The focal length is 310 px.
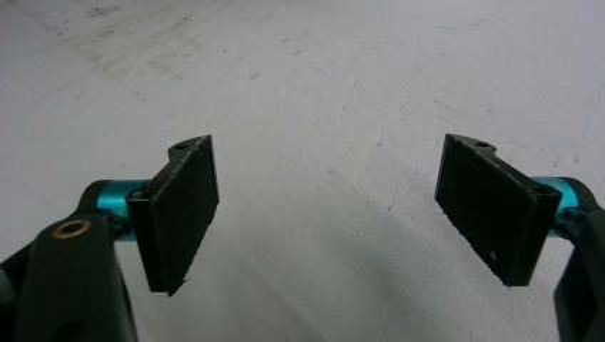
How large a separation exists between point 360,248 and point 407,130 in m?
0.065

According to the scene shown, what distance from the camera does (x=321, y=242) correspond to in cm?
11.7

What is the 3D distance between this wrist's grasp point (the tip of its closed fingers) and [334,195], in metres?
0.017

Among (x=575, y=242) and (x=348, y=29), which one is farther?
(x=348, y=29)

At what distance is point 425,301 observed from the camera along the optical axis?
0.105 metres

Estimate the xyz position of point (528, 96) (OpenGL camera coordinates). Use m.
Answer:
(0.119, 0.040, -0.161)

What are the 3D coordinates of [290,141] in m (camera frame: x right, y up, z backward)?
(-0.005, 0.014, -0.145)

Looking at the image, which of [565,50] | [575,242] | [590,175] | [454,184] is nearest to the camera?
[575,242]

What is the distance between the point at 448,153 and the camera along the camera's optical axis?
0.099m

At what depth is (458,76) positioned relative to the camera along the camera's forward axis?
0.170 m

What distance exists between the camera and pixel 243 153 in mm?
142

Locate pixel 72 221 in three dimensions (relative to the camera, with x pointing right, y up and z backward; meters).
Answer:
(-0.051, -0.011, -0.068)

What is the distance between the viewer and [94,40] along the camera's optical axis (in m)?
0.194

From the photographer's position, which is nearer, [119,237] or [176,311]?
[119,237]

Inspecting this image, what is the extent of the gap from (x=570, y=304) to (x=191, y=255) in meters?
0.090

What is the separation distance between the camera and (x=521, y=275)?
0.249 ft

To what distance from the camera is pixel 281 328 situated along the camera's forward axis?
3.98 inches

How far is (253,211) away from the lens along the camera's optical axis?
12.5 centimetres

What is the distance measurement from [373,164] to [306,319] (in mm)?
70

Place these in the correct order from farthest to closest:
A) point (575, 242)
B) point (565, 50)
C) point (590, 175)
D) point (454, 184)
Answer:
1. point (565, 50)
2. point (590, 175)
3. point (454, 184)
4. point (575, 242)

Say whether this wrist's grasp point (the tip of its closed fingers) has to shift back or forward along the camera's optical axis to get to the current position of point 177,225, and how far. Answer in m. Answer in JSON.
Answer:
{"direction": "back", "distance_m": 0.032}

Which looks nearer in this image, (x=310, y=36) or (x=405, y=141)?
(x=405, y=141)

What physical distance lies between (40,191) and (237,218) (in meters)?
0.088

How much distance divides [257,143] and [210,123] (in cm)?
2.7

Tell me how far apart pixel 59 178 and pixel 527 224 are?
6.76 inches

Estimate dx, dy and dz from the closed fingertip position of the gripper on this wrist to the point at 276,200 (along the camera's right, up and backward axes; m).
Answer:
(-0.019, -0.003, -0.015)

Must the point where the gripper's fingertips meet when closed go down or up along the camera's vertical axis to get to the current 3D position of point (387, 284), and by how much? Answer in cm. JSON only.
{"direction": "down", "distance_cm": 3.1}
